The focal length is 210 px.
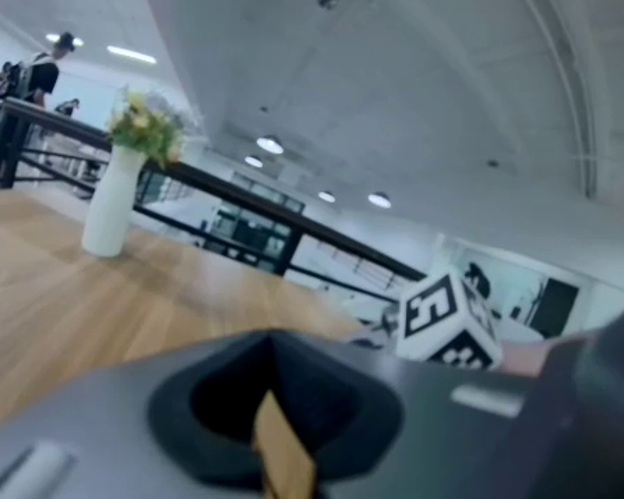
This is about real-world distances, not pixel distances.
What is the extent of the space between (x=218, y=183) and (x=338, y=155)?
5.03m

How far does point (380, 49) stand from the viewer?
2094 mm

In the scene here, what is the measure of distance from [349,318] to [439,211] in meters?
6.19

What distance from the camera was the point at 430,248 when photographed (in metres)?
5.51

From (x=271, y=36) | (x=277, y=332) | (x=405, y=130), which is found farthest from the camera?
(x=405, y=130)

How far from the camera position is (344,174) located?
596.8 cm

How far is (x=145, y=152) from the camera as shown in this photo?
297 mm

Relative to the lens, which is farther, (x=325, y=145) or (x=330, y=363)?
(x=325, y=145)

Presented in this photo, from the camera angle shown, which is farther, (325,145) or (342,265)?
(342,265)

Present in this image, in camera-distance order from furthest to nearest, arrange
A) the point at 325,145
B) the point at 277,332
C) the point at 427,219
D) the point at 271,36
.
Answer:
the point at 427,219 > the point at 325,145 > the point at 271,36 > the point at 277,332

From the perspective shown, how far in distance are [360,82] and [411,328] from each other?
379.9 cm

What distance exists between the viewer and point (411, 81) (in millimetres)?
2463

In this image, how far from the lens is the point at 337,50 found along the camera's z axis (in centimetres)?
228.0

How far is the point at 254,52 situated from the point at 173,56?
1.62 meters

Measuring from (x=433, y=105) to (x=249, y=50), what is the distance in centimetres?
307.9

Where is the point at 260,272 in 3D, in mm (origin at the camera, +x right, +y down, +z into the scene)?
(-184, 86, 745)

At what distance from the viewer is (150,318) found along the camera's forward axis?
10.30 inches

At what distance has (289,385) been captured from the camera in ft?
0.30

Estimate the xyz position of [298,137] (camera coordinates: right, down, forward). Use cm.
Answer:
(-27.0, -281.5, 484.3)

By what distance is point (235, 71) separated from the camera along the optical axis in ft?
9.63

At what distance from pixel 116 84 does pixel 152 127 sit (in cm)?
573.1

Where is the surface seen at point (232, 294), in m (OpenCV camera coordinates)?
(-0.190, 0.115, 0.485)
